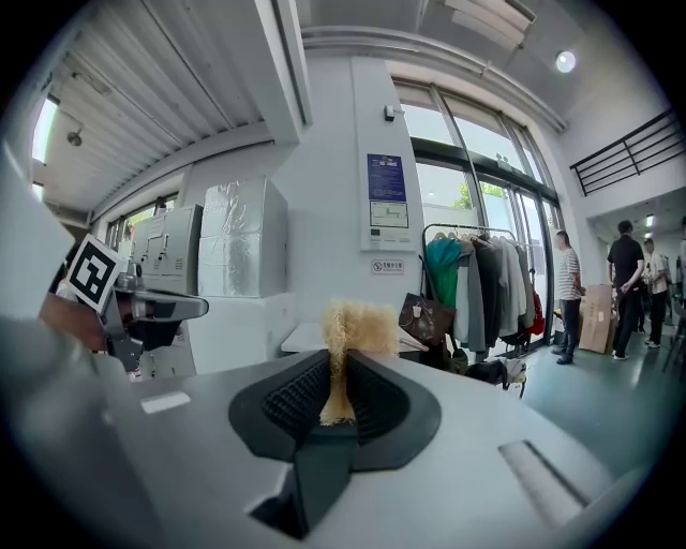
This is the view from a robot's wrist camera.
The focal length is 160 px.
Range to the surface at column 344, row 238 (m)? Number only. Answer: 1.21
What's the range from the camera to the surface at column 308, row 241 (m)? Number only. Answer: 1.20
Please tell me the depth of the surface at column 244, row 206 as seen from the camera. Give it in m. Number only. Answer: 0.78
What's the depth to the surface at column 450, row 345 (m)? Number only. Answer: 0.99
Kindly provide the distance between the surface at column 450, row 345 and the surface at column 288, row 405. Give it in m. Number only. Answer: 1.32
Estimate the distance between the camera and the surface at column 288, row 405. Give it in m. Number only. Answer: 0.06
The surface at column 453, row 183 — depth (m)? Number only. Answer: 1.61
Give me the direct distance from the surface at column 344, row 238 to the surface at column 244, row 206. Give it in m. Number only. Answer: 0.71
